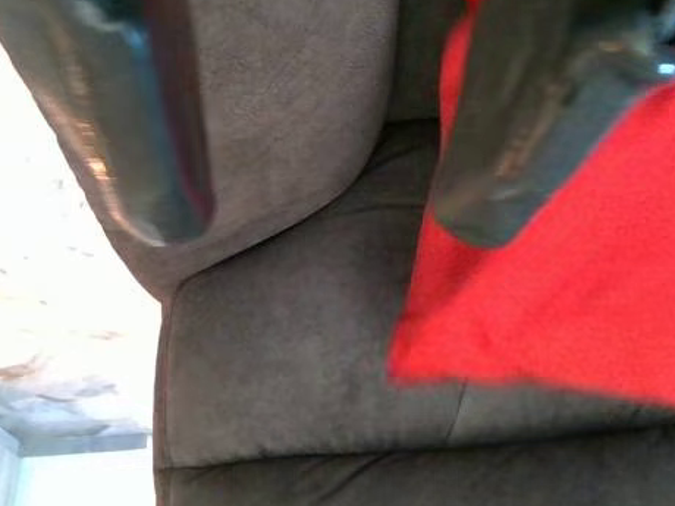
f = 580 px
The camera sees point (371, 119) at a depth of 20.4 in.
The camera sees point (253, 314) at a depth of 21.0 in.
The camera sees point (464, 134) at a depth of 3.4 in.
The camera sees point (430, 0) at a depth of 18.3 in.
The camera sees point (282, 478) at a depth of 20.0 in.
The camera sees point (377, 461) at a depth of 20.3 in.
